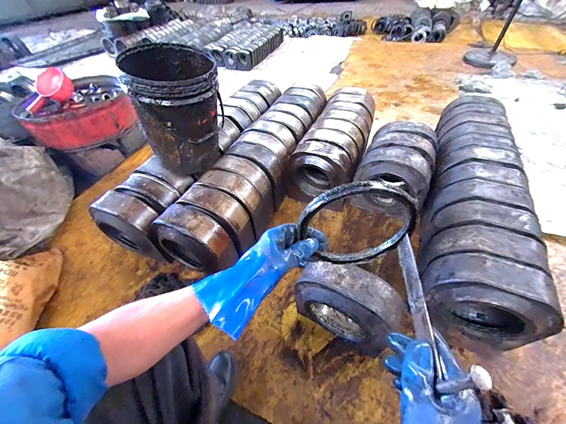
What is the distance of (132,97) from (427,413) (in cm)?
93.5

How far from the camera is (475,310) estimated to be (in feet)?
2.532

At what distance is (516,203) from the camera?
29.45 inches

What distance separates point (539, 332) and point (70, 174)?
194.2 cm

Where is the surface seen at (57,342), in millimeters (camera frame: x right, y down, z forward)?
(-265, 154, 286)

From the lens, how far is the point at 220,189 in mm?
892

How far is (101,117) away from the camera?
120.3 centimetres

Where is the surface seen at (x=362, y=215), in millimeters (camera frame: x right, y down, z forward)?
(377, 15, 1153)

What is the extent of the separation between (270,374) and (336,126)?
103.8 cm

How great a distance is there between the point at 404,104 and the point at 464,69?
838mm

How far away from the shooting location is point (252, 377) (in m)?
0.742

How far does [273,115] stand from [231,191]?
1.849 ft

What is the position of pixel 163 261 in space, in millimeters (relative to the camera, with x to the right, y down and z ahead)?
(-501, 206, 1018)

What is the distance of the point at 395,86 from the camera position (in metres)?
2.004

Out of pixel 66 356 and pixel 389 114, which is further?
pixel 389 114

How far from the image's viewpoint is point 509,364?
735mm

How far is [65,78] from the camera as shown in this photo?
122.6cm

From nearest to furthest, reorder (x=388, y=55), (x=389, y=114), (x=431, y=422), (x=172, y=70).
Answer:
(x=431, y=422)
(x=172, y=70)
(x=389, y=114)
(x=388, y=55)

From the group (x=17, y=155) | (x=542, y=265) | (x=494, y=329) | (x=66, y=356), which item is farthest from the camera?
(x=17, y=155)

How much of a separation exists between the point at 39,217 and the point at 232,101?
3.326 ft

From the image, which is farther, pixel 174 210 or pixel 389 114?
pixel 389 114

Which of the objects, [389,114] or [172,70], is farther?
[389,114]

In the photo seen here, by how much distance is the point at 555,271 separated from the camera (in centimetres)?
90.2
